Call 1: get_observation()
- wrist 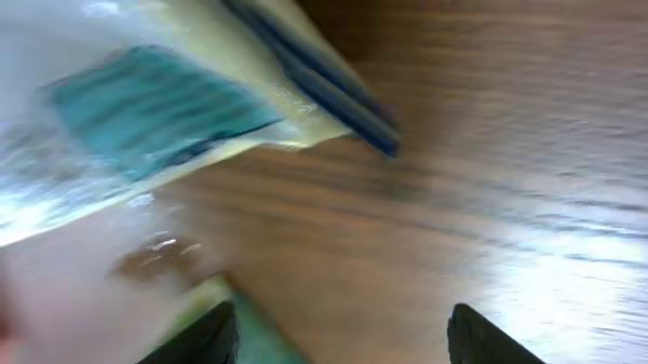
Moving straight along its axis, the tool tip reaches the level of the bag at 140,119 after 0.02 metres.
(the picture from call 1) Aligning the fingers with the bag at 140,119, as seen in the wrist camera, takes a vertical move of 0.05 metres up.
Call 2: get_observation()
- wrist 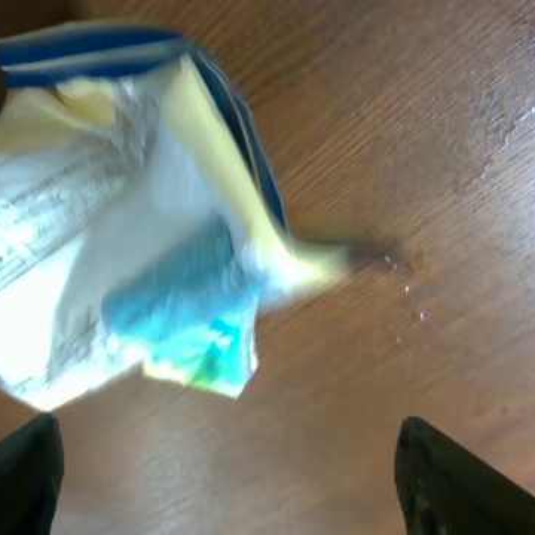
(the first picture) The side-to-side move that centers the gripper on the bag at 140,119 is 0.05 metres to the left.
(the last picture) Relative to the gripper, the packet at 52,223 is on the left.
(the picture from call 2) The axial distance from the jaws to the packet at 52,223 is 0.08 metres.
